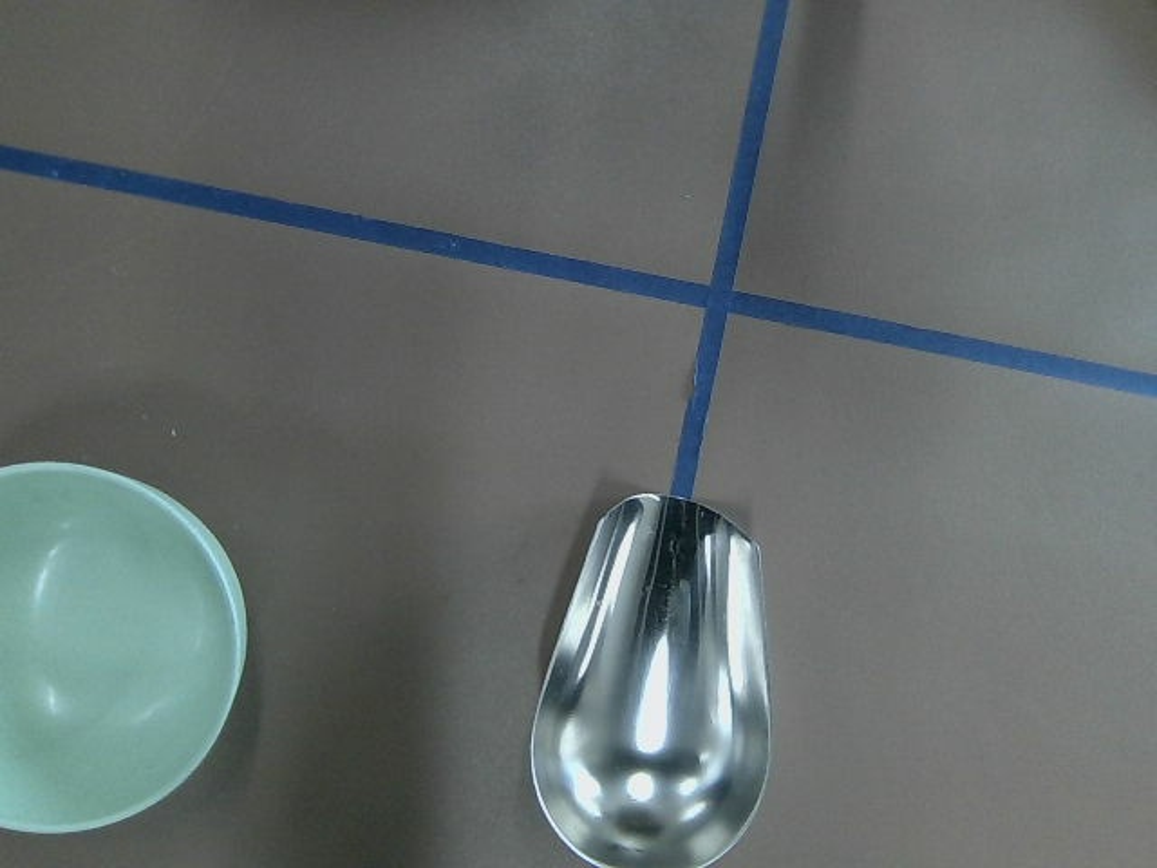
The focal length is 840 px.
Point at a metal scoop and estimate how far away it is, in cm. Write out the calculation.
Pixel: (653, 722)
Edges: (545, 680), (767, 680)
Span in pixels = 767 - 545 = 222 px
True span ≈ 9.4 cm
Distance = focal length × true span / span in pixels = 840 × 9.4 / 222 = 35.6 cm
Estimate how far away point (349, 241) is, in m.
0.360
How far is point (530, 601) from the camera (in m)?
0.368
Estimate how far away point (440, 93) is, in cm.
36.1
